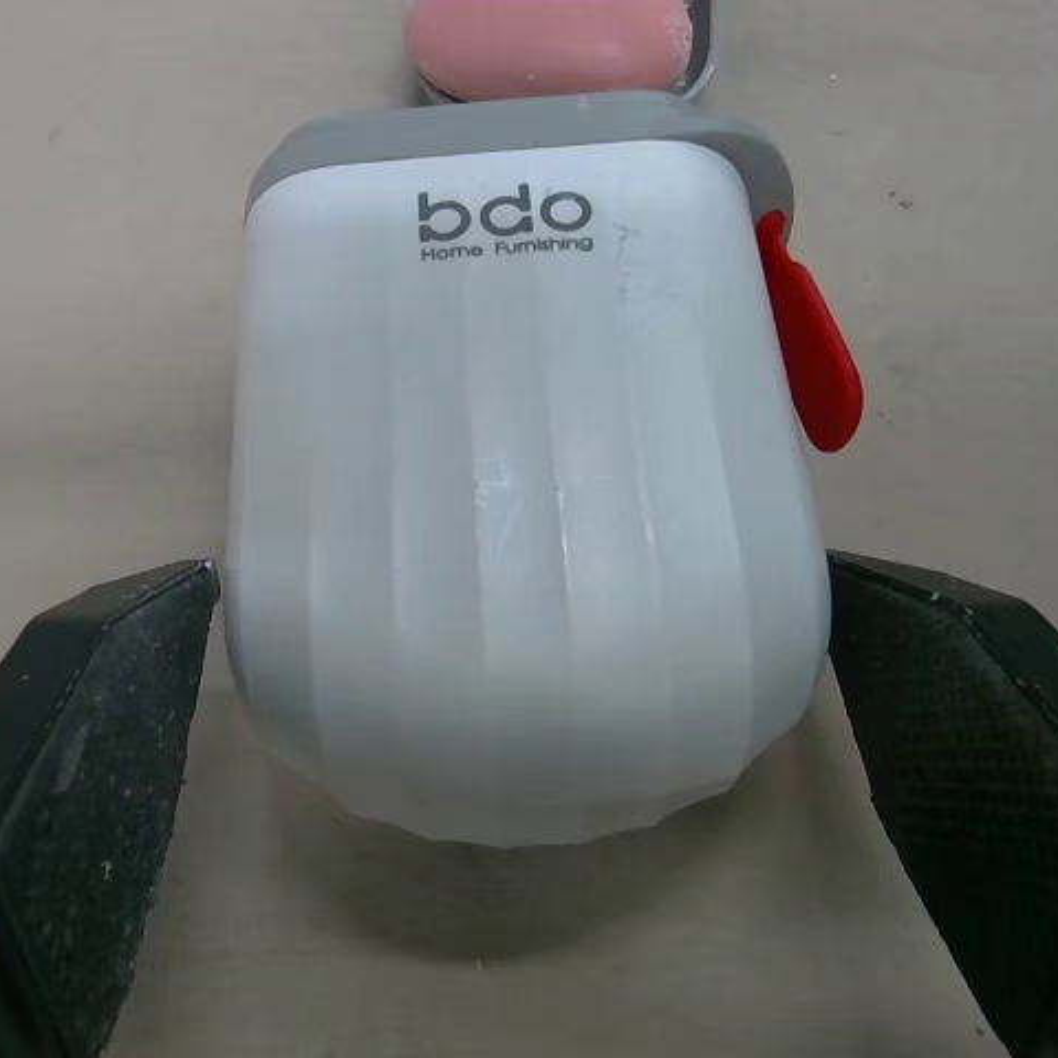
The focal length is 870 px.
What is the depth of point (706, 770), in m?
0.076
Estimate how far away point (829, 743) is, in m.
0.102
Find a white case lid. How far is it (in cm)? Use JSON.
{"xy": [516, 508], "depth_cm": 8.0}
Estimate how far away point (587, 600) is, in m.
0.076
